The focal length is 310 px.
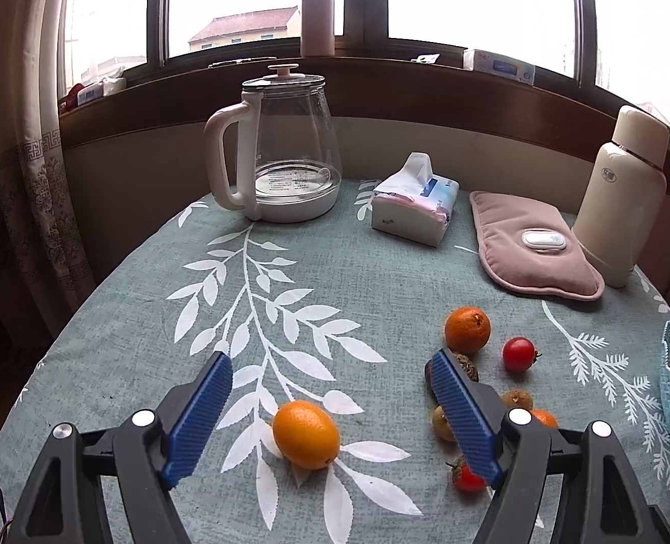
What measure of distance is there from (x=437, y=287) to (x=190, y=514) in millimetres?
283

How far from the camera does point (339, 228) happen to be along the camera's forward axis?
0.40m

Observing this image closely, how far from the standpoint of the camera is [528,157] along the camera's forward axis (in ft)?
1.62

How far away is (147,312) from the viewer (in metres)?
0.26

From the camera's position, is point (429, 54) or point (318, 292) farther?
point (429, 54)

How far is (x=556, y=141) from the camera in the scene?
18.11 inches

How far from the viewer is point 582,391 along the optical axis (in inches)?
7.60

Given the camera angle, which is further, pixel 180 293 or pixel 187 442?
pixel 180 293

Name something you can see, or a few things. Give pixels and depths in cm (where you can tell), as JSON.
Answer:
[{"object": "red tomato", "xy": [519, 354], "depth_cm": 21.3}, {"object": "cream thermos", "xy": [624, 194]}, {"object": "lone orange fruit", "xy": [305, 434], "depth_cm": 15.6}, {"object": "glass kettle", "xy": [285, 150]}, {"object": "tissue pack", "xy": [416, 212], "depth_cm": 35.6}]

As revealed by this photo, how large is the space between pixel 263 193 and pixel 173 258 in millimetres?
147

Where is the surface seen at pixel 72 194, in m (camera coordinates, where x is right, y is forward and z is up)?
(-0.794, 0.675, 0.236)

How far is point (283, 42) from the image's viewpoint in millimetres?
544

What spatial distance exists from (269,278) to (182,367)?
4.99 inches

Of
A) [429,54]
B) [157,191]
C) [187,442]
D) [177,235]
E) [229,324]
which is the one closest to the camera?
[187,442]

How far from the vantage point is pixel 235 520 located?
0.13m

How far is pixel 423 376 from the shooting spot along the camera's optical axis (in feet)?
0.74

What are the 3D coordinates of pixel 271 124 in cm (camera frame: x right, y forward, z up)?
(-7.7, 34.9, 18.2)

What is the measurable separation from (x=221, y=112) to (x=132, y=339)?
10.02 inches
